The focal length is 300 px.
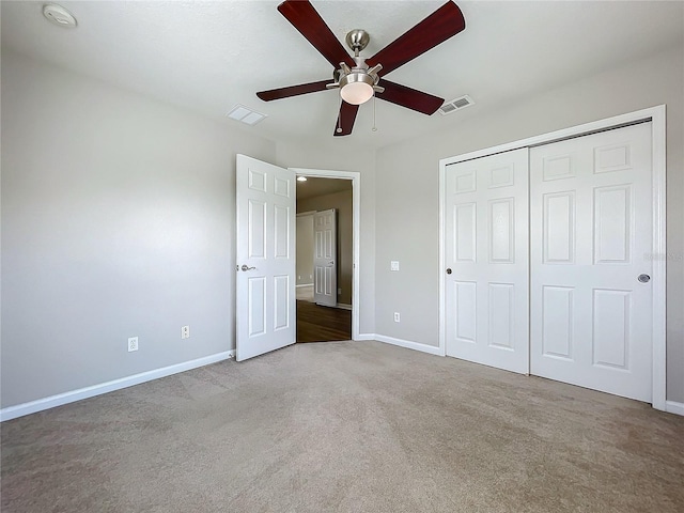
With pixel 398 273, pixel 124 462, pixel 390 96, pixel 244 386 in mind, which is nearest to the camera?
pixel 124 462

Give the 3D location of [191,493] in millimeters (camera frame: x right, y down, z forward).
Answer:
(-685, 1081, 1376)

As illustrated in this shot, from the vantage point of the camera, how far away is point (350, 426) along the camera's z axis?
190 cm

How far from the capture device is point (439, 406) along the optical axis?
2154 millimetres

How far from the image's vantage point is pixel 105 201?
2395mm

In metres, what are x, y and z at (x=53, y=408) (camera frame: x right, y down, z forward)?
(-2.03, 1.07, 2.12)

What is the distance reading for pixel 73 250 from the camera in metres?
2.25

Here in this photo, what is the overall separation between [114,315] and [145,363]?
50 centimetres

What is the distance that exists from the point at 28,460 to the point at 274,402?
1316mm

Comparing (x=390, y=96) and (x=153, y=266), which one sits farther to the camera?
(x=153, y=266)

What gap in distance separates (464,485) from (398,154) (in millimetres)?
3237

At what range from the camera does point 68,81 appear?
224 cm

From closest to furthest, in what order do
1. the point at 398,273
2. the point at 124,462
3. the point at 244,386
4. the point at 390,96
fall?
the point at 124,462 < the point at 390,96 < the point at 244,386 < the point at 398,273

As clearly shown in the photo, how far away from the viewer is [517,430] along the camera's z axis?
186 centimetres

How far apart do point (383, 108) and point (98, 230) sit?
2626 mm

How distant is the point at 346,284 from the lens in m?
6.33

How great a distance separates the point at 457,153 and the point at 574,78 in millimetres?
1046

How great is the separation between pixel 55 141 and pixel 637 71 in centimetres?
425

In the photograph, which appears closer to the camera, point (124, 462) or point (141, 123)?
point (124, 462)

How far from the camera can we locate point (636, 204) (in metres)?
2.22

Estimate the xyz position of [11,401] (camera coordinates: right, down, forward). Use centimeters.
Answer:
(-220, 96, 200)

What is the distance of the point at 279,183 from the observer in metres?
3.44
